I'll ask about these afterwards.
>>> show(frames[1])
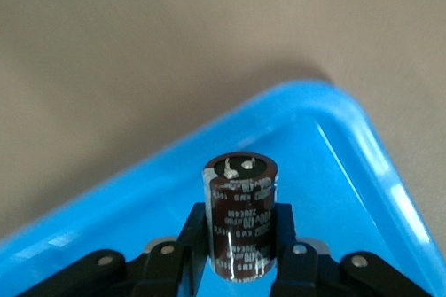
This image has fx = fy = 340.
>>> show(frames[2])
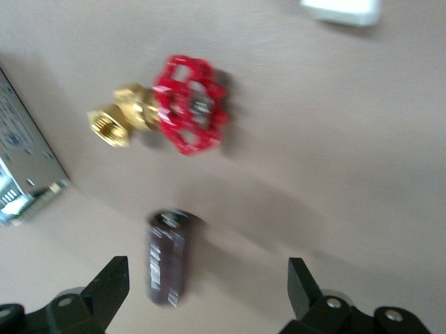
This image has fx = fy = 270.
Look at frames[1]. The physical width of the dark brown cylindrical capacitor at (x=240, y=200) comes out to 2.7 centimeters.
